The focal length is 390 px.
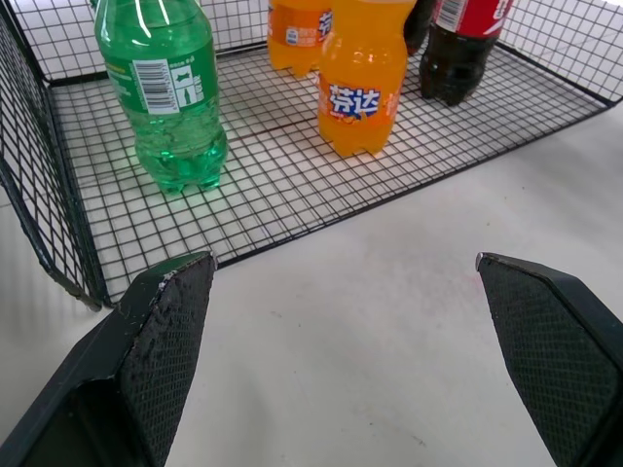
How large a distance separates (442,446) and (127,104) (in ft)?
0.795

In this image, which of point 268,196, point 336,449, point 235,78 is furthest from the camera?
point 235,78

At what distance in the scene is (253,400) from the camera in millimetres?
180

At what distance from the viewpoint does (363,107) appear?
0.269 metres

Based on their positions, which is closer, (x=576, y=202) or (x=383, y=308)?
(x=383, y=308)

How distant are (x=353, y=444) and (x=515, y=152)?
0.266 m

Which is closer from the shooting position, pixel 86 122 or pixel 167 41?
pixel 167 41

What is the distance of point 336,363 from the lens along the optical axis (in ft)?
0.635

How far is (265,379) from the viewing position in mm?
186

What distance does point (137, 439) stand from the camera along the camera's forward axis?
62 mm

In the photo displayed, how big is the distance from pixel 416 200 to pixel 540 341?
207 mm

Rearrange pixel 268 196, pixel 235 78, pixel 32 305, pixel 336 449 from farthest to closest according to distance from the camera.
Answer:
pixel 235 78 → pixel 268 196 → pixel 32 305 → pixel 336 449

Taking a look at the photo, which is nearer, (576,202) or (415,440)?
(415,440)

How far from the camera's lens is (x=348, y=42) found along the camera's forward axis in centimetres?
24.8

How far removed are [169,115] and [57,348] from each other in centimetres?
14.0

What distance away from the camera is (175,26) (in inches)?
7.82

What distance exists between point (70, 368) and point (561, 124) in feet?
1.350

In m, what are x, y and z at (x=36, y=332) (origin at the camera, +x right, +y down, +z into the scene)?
(-0.145, 0.051, 0.199)

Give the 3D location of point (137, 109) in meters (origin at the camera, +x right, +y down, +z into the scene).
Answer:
(-0.101, -0.073, 0.221)

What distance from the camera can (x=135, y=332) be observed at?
0.063 meters

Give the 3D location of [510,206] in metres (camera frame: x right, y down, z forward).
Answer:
(0.143, -0.021, 0.275)

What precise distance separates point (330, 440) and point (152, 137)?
0.647ft

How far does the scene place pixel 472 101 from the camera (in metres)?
0.369
